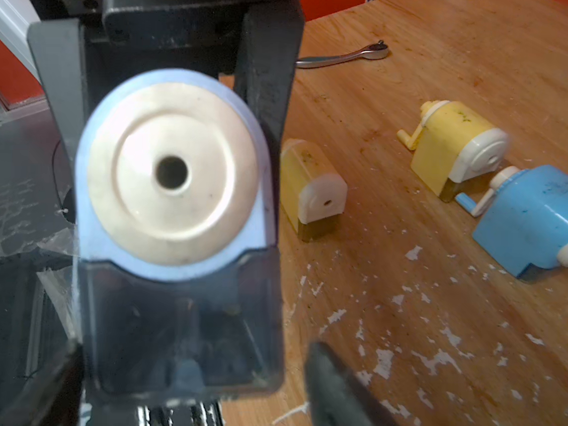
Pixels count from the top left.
[request] quick q: the spot at x=94, y=296 farther from cam than the spot at x=502, y=96? Answer in JSON.
[reply] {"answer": false}
[request] Depth check: which is nearer the camera, the spot at x=135, y=295 or the spot at x=29, y=293? Answer in JSON.
[reply] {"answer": "spot at x=135, y=295"}
[request] Depth estimate for the spot at x=448, y=221, please. (in meters) Answer in JSON.
[reply] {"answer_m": 0.432}
[request] What distance separates the spot at x=5, y=314 from the camera? (in meters) Answer in JSON.
[reply] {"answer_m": 0.336}
[request] Tell me the distance between the camera and the spot at x=555, y=271. (in meters) Answer in JSON.
[reply] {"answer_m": 0.402}
